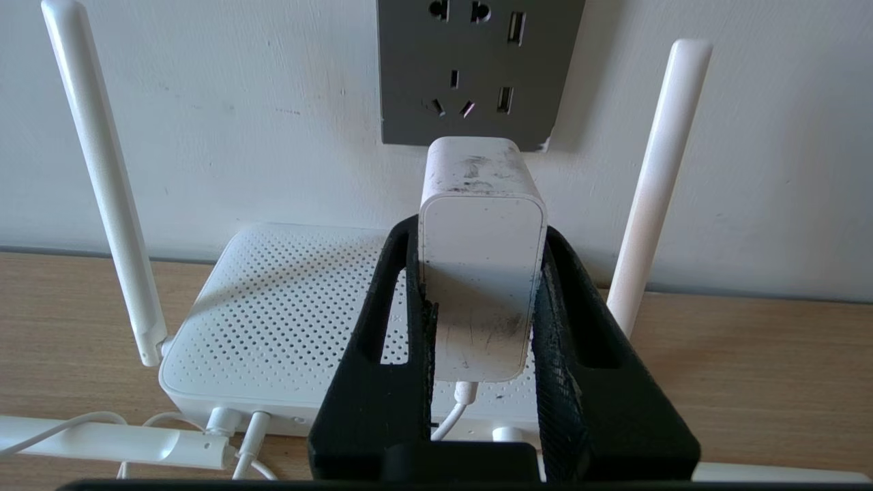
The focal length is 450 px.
From the image, the width of the adapter is estimated at 29 mm.
Weighing the dark grey wall socket against the router for camera distance, the nearer is the dark grey wall socket.
End to end, the adapter spans about 70 mm.
The photo places the adapter at a depth of 107 mm.
